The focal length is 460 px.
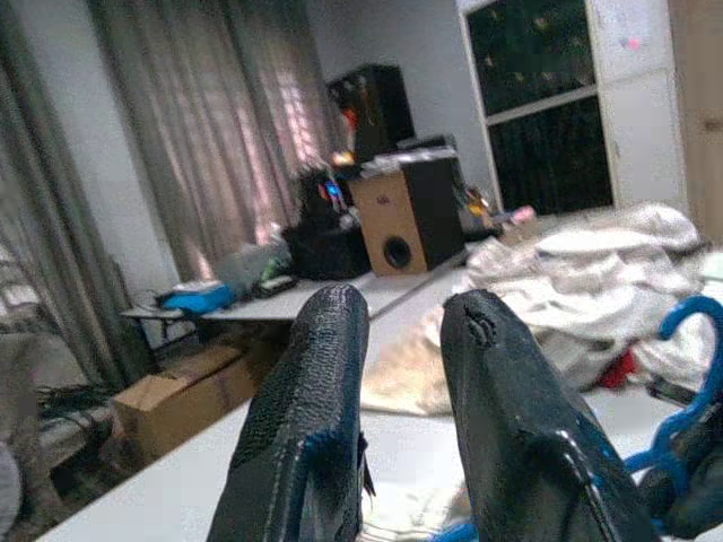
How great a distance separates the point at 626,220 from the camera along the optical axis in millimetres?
756

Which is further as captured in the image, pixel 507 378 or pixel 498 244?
pixel 498 244

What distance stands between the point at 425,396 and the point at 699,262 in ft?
1.57

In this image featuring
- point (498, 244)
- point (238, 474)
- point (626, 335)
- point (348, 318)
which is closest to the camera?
point (238, 474)

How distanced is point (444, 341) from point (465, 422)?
0.02m

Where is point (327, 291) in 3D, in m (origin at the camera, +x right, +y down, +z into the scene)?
(-0.008, 0.005, 0.094)

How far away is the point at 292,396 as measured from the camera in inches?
2.54

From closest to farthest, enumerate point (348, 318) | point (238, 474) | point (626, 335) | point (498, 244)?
point (238, 474) < point (348, 318) < point (626, 335) < point (498, 244)

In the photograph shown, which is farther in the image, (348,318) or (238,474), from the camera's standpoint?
(348,318)

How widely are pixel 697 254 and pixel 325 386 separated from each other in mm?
845

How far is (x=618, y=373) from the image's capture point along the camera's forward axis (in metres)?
0.59

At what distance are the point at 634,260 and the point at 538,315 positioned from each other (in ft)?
0.60

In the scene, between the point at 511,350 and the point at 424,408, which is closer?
the point at 511,350

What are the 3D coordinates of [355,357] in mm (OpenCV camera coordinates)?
(-1, 14, 75)

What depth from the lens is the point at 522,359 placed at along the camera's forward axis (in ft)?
0.24

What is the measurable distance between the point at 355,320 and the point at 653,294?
2.165ft

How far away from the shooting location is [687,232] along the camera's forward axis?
717 millimetres

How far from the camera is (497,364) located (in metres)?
0.07

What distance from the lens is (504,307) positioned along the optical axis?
88 mm

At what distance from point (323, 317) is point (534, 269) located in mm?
662

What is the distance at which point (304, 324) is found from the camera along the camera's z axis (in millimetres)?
83

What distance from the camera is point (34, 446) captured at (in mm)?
1105

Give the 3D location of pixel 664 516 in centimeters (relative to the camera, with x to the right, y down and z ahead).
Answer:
(13.9, 11.4, 21.0)
